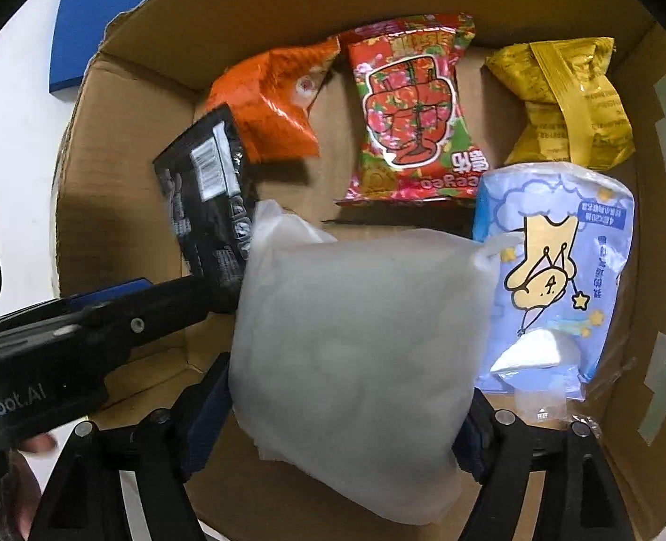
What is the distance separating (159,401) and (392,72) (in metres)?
0.25

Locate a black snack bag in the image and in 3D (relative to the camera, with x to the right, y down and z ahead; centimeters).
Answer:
(206, 197), at (-6.8, -4.0, 14.3)

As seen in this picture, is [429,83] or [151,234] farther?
[151,234]

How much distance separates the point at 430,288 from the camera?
79mm

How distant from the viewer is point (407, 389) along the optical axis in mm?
76

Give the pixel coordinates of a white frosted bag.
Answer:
(357, 357)

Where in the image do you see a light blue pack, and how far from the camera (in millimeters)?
(554, 272), 83 millimeters

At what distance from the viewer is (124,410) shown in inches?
5.58

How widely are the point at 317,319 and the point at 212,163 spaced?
102 millimetres

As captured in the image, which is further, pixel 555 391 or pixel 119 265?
pixel 119 265

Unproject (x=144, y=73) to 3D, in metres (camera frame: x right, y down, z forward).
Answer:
(-0.134, -0.144, 0.140)

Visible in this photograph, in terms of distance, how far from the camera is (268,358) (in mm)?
95

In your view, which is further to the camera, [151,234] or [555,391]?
[151,234]

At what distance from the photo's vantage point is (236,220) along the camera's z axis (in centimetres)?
14.0

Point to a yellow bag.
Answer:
(563, 97)

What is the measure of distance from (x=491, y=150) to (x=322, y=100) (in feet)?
0.33

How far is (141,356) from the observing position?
17.1 cm

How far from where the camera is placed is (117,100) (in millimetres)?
129

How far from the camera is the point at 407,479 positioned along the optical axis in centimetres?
7.3

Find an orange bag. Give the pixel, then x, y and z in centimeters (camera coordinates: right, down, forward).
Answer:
(271, 97), at (-2.8, -8.1, 11.6)

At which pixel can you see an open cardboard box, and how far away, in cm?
(117, 225), 15.2 cm

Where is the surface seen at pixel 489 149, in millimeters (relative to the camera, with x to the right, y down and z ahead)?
(82, -63, 127)

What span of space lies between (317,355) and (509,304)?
2.82 inches
